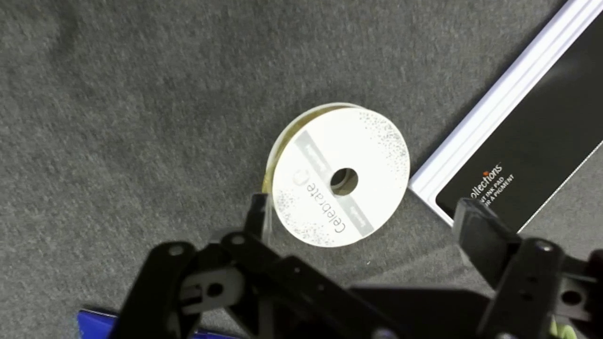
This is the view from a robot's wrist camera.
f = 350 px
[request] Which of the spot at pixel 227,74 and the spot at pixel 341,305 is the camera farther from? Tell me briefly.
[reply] The spot at pixel 227,74, I'd say.
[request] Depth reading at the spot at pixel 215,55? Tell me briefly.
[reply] I'd estimate 0.208m.
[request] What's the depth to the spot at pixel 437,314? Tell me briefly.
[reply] Close to 0.086m.
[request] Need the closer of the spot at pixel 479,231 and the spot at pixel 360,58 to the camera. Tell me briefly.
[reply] I'd say the spot at pixel 479,231.
